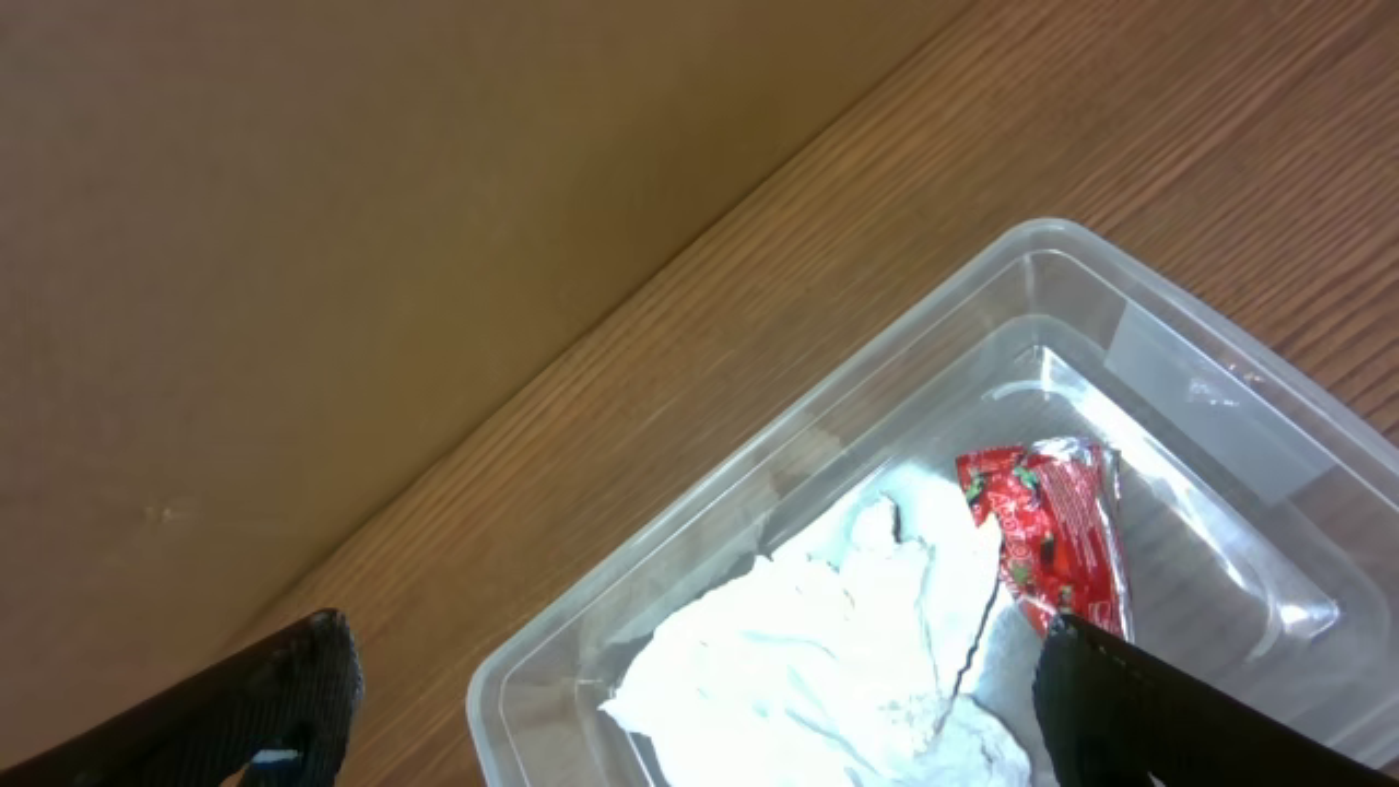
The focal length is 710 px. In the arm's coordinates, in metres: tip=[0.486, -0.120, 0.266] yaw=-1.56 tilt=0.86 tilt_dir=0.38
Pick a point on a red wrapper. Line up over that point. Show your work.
Red wrapper: pixel (1041, 488)
Spot straight below the gripper: (916, 655)
Offset right in the image ≈ 0.060 m
Offset up in the image ≈ 0.069 m
Image right, in the arm's axes = (cos(yaw), sin(yaw)) = (cos(-1.56), sin(-1.56)) = (0.011, -1.000)
Image up, in the arm's axes = (-sin(yaw), cos(yaw)) = (1.000, 0.011)
Move = offset right × image right + offset up × image up = 0.060 × (0.011, -1.000) + 0.069 × (1.000, 0.011) = (0.070, -0.059) m
Goal = tip + move = (0.486, -0.120) + (0.070, -0.059) = (0.556, -0.179) m
Distance to move = √(0.070² + (-0.059)²) = 0.092 m
Lined up before the move (within 0.02 m)? 0.092 ≥ 0.02, so no
